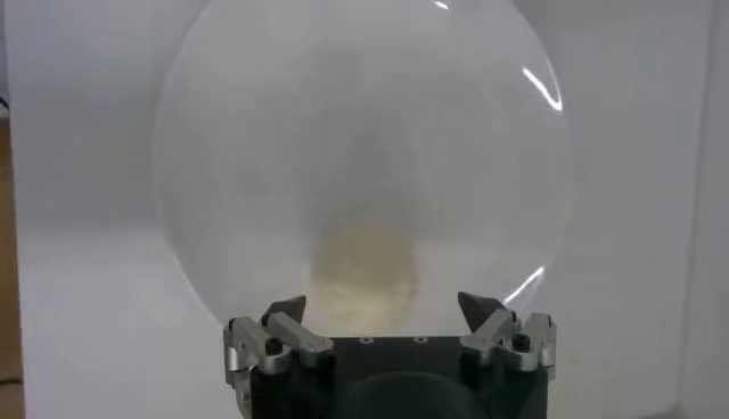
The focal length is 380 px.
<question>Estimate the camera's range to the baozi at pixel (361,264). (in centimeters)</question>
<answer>The depth is 28.7 centimeters.</answer>
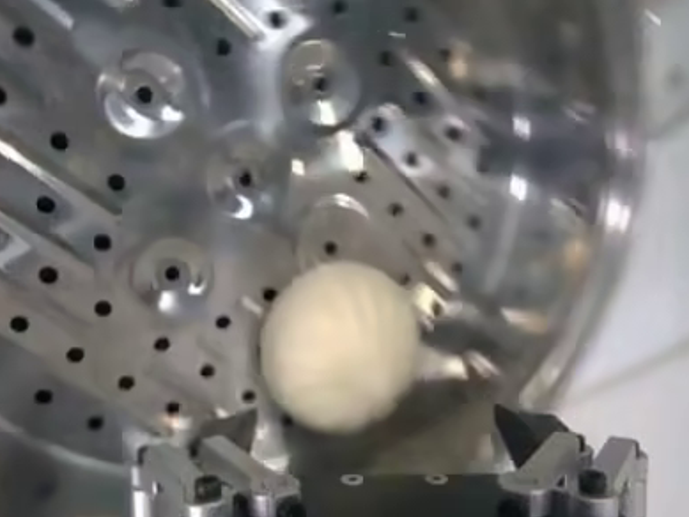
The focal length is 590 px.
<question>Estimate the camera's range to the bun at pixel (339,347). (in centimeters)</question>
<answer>The depth is 25.1 centimeters.</answer>
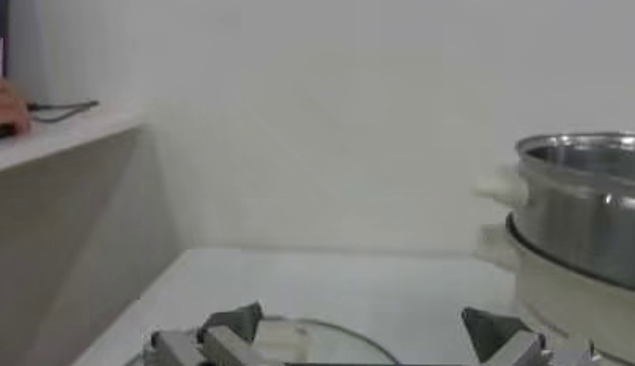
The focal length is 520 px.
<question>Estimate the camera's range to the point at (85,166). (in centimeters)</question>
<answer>The depth is 83.7 centimeters.</answer>
